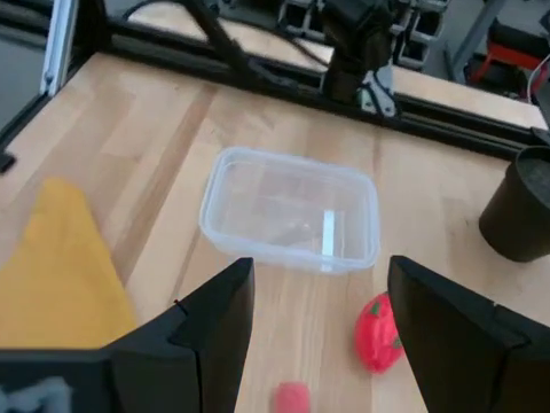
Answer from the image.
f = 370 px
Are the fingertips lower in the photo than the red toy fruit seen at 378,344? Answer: no
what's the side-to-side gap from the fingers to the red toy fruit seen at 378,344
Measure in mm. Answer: 69 to the right
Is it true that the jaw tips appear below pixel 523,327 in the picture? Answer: no
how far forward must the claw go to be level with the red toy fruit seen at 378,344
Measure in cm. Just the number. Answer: 15.5
